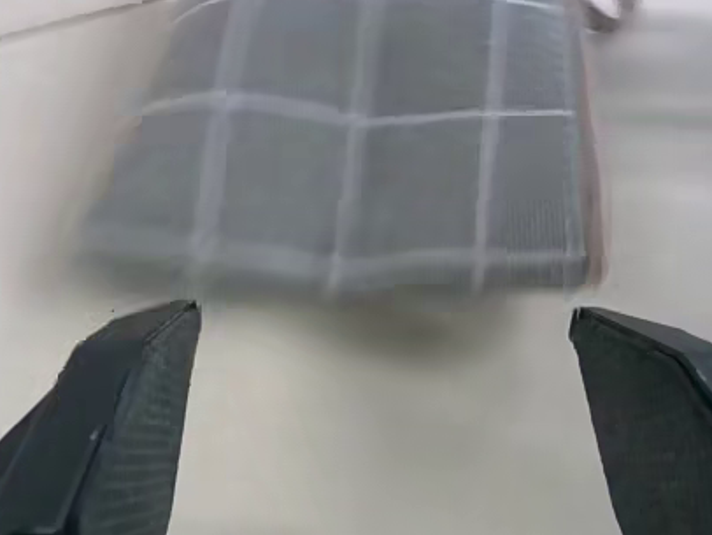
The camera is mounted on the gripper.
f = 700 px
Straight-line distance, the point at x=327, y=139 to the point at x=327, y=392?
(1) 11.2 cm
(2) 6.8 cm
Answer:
2
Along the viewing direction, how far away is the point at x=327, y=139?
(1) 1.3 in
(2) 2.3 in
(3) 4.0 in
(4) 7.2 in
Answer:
4
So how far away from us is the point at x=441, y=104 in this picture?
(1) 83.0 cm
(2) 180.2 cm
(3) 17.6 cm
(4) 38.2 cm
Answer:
3
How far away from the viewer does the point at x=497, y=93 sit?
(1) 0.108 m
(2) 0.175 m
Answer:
2
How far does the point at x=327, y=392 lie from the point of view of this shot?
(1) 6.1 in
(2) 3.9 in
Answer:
1
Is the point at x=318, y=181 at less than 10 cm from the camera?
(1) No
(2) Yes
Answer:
1
